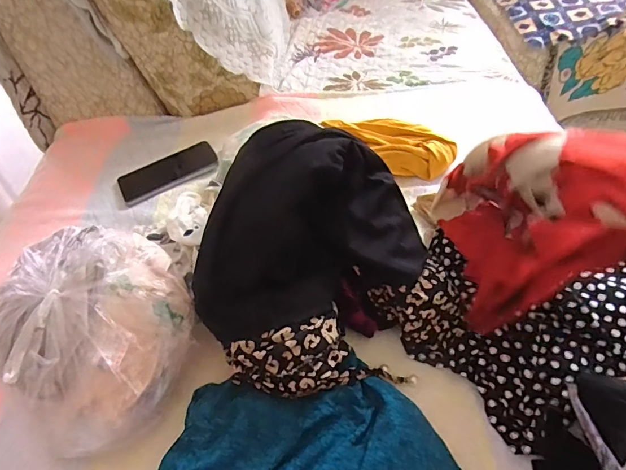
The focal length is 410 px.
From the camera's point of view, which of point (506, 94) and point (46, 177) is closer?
point (46, 177)

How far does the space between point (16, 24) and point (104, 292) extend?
1.873 feet

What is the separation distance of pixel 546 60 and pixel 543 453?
0.934 metres

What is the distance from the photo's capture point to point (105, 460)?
0.382 m

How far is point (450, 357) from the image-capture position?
440 millimetres

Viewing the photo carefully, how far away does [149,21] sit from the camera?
0.667 m

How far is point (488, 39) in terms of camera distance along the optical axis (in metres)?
0.969

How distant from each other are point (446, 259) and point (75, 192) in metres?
0.587

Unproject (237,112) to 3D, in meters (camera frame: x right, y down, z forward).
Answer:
(-0.146, -0.236, 0.793)

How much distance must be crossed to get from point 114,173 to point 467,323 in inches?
23.24

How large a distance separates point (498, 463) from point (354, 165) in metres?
0.316

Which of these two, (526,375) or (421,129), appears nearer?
(526,375)

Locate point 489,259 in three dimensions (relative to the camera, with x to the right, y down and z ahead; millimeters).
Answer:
(197, 27, 471)

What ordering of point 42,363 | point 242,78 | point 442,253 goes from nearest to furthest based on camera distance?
point 42,363, point 442,253, point 242,78

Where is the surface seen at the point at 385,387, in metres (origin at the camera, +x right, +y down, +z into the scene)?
(0.073, 0.153, 0.419)

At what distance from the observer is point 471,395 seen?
426mm

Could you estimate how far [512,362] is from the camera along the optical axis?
42.2 centimetres

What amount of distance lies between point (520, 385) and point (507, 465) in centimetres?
7.4

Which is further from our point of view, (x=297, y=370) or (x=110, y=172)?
(x=110, y=172)

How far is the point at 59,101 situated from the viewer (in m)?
0.778

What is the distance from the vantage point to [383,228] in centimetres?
44.7

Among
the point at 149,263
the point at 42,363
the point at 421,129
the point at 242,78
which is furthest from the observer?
the point at 242,78

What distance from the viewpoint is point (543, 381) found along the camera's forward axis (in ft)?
1.393
